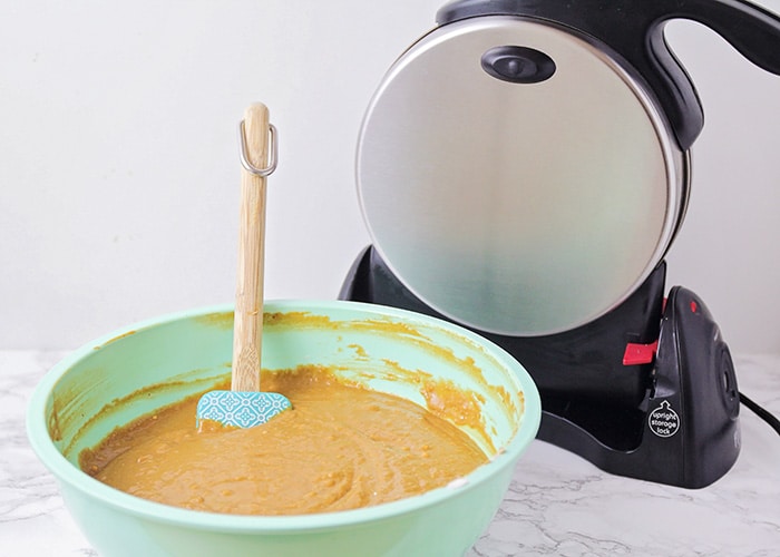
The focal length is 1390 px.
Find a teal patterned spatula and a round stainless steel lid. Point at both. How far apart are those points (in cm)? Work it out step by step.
Teal patterned spatula: pixel (247, 287), depth ≈ 85.0 cm
Round stainless steel lid: pixel (517, 178), depth ≈ 84.0 cm
Difference in the image plane ≈ 17.7 cm
Depth difference = 85.0 − 84.0 = 1.0 cm
Distance = √(difference in the image plane² + depth difference²) = √(17.7² + 1.0²) = 17.7 cm
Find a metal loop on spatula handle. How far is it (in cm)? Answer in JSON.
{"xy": [271, 149], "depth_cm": 88.9}
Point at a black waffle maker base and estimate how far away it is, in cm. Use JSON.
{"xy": [620, 380], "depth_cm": 88.4}
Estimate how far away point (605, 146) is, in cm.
81.5
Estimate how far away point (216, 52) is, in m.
1.011
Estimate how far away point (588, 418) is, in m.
0.898
